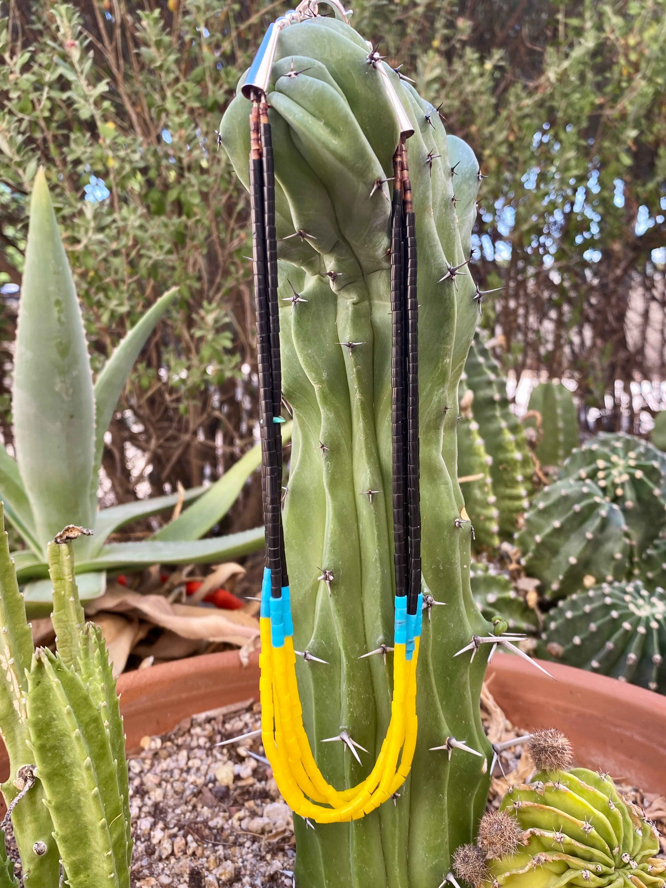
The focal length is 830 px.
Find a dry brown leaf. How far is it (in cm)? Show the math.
Position in the image: (178, 615)
Edge pixels: (91, 601), (258, 633)
Size in pixels = √((258 - 91)² + (633 - 601)²) = 170 px
Actual size ≈ 8.9 cm
Depth = focal length × actual size / size in pixels = 830 × 8.9 / 170 = 43.5 cm
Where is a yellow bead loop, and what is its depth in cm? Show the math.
Position in the image: (298, 748)
Edge pixels: (259, 663), (391, 795)
Size in pixels = √((391 - 259)² + (795 - 663)²) = 187 px
Actual size ≈ 6.3 cm
Depth = focal length × actual size / size in pixels = 830 × 6.3 / 187 = 28.0 cm
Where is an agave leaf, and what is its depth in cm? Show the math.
Position in the image: (52, 382)
Edge pixels: (42, 171), (58, 531)
Size in pixels = √((58 - 42)² + (531 - 171)²) = 360 px
Actual size ≈ 17.9 cm
Depth = focal length × actual size / size in pixels = 830 × 17.9 / 360 = 41.3 cm
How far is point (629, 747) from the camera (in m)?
0.371
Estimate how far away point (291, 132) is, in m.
0.255
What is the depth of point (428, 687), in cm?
29.4
